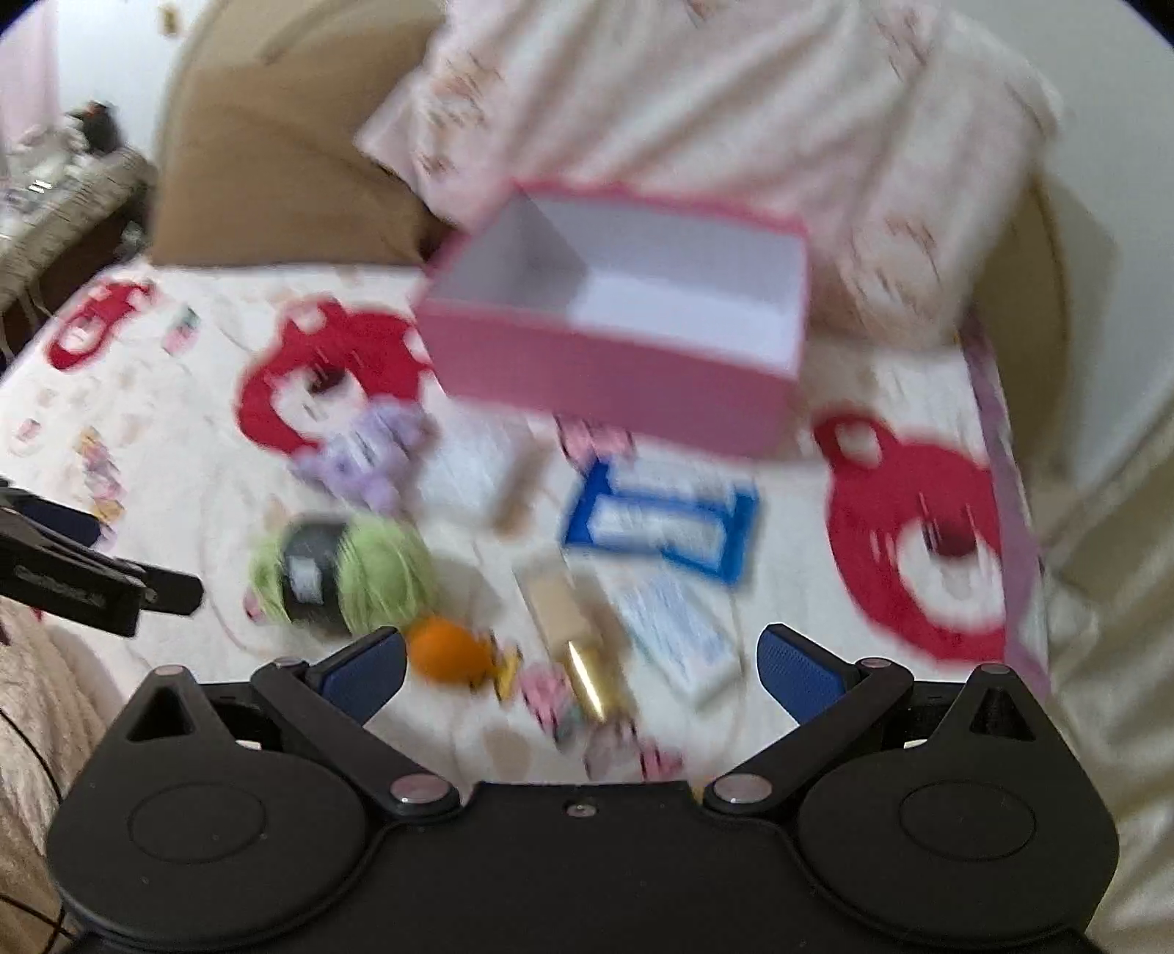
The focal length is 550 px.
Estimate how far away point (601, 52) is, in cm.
38.7
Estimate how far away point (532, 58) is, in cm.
39.8
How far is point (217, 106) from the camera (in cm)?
52.9
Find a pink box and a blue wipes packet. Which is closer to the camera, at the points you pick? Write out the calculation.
Pink box: at (646, 316), depth ~ 51.1 cm
Blue wipes packet: at (642, 508), depth ~ 38.5 cm
Depths: 38.5 < 51.1
Closer to the camera: blue wipes packet
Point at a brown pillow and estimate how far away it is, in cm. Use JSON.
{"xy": [266, 180], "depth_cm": 54.6}
